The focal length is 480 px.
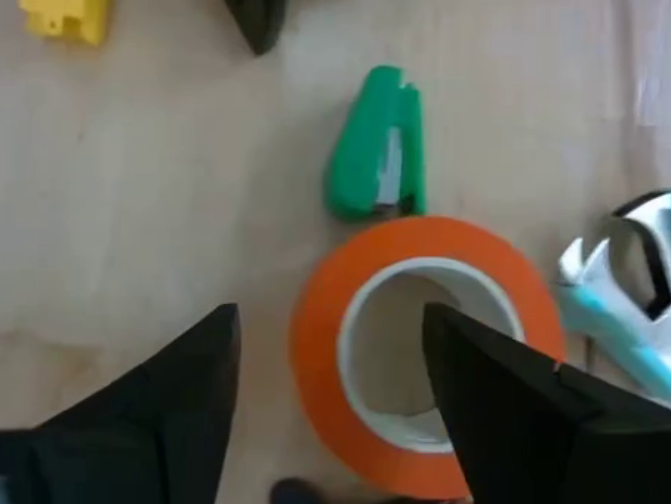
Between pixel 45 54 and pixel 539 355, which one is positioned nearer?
pixel 539 355

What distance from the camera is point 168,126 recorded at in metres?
0.13

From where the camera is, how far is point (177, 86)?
0.13 metres

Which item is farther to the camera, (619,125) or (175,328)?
(619,125)

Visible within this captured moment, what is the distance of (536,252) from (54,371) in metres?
0.14

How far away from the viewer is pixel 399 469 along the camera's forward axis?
10.5 cm

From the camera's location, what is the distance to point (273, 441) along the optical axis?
0.12 meters

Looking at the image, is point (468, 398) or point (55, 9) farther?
point (55, 9)

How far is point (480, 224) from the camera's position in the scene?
0.463ft

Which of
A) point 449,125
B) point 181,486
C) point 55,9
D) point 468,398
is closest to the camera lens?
point 181,486

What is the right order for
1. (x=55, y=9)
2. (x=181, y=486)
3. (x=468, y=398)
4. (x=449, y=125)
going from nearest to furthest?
(x=181, y=486), (x=468, y=398), (x=55, y=9), (x=449, y=125)

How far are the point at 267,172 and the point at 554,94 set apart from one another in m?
0.09

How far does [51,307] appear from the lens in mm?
119

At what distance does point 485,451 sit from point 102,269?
0.10 meters

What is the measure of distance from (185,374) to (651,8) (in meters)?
0.18

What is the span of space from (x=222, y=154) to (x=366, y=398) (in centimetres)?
7.7

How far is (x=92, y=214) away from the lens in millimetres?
123

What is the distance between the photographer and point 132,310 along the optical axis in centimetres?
12.2

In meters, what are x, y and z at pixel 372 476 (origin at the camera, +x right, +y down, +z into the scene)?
(0.008, 0.048, 0.105)

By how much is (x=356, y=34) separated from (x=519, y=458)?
11.9 cm

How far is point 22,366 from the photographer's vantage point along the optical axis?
0.379ft

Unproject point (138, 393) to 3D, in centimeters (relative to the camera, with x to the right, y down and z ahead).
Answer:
(-2.7, 1.9, 6.4)

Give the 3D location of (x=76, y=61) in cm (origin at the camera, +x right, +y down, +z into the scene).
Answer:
(-7.2, -5.3, 12.8)
